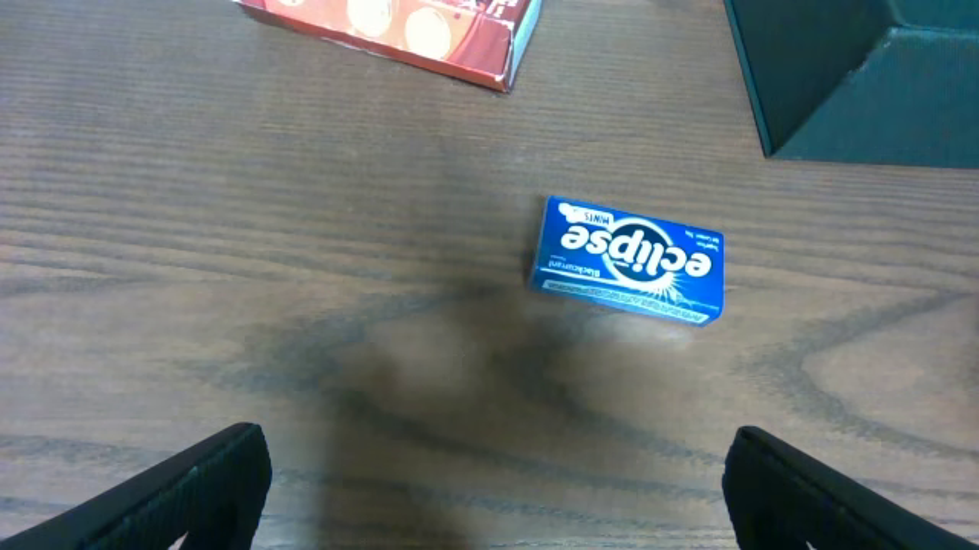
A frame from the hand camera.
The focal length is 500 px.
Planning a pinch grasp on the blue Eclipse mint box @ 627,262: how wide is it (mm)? 39 millimetres, roughly.
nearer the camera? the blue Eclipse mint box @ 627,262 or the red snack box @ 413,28 Going with the blue Eclipse mint box.
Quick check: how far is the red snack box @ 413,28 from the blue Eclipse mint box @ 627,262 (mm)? The distance is about 145 millimetres.
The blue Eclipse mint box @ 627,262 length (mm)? I'd guess 75 millimetres.
